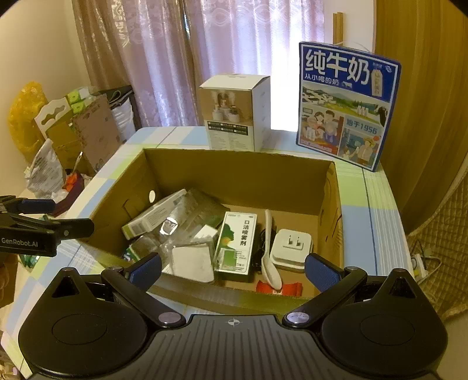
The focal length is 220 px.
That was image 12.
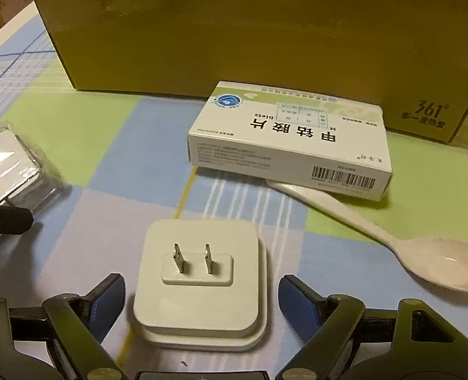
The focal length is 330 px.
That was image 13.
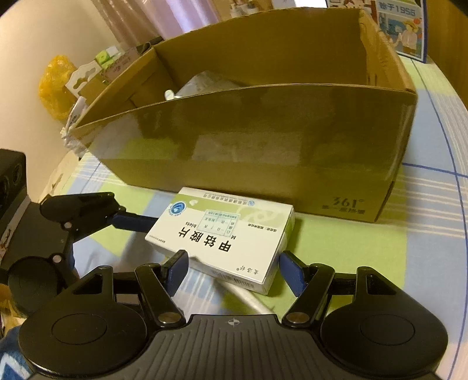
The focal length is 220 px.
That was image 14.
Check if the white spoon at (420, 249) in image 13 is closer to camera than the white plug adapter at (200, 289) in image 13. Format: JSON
{"answer": false}

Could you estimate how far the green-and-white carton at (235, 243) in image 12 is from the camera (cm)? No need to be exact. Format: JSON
{"answer_cm": 34}

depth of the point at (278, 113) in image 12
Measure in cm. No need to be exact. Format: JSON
{"answer_cm": 135}

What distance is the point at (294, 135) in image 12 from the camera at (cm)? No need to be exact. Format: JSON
{"answer_cm": 60}

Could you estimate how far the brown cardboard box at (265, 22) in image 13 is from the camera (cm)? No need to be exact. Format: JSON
{"answer_cm": 19}

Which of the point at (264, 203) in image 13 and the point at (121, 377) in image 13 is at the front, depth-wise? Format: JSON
{"answer": "point at (121, 377) in image 13"}

